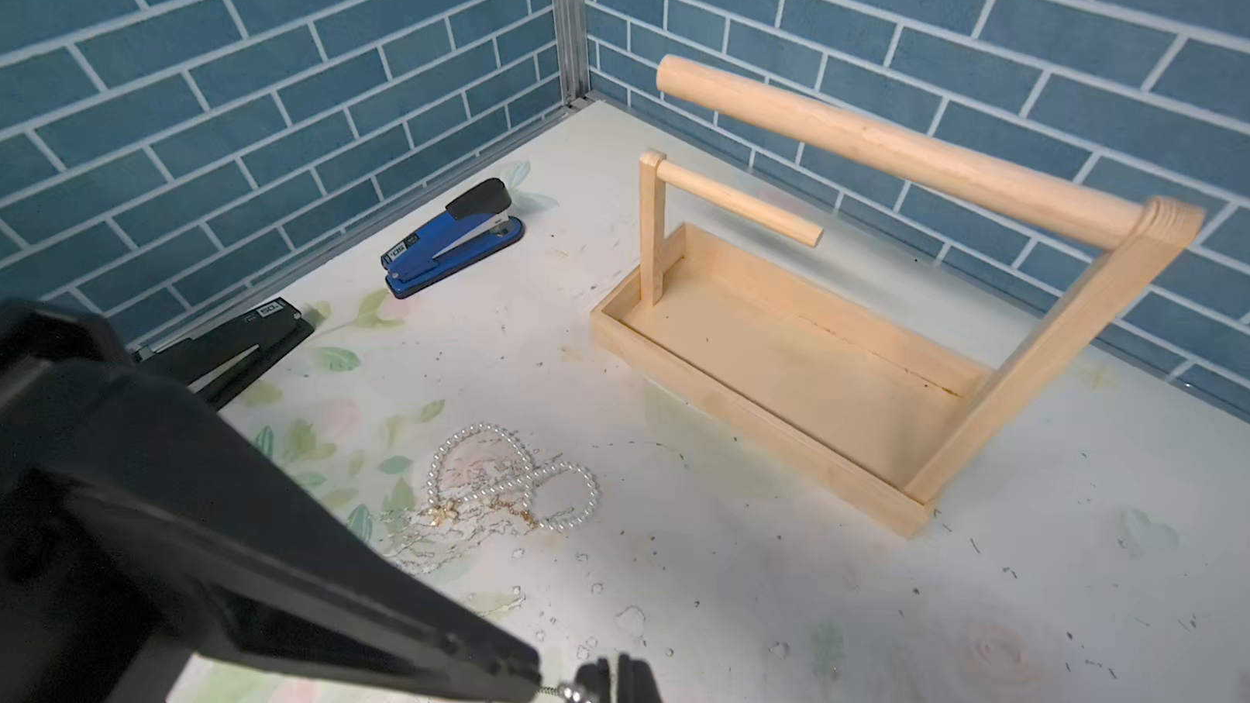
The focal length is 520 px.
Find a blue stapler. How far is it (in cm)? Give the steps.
Position in the image: (473, 230)
Opposite edges: (385, 269), (509, 206)
Size in the image = sqrt((509 - 385)^2 + (269 - 206)^2) = 139 px
Real size ≈ 14.5 cm
Depth = focal length * real size / size in the image = 520 * 14.5 / 139 = 54.2 cm
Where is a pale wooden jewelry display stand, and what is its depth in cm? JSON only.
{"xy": [845, 392], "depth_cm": 46.5}
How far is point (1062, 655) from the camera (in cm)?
34.5
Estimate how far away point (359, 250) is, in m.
0.59
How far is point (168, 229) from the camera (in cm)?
53.4
